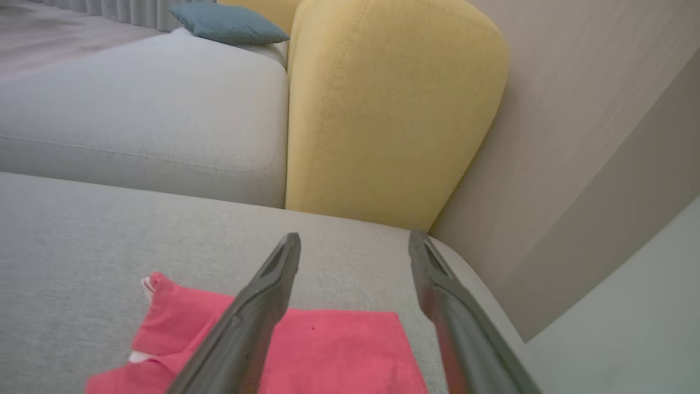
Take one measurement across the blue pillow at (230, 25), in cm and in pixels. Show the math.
Real size ~ 51.6 cm
Opposite edges: (176, 19), (283, 31)
Size in pixels = sqrt((283 - 176)**2 + (31 - 19)**2) = 108 px
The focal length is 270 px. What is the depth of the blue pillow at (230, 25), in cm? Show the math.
Distance from the camera = focal length * real size / size in pixels = 270 * 51.6 / 108 = 129.0 cm
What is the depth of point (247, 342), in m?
0.066
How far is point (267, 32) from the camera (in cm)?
134.8
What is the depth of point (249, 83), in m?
0.829
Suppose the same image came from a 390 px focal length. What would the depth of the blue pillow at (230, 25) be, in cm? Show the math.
Distance from the camera = focal length * real size / size in pixels = 390 * 51.6 / 108 = 186.3 cm
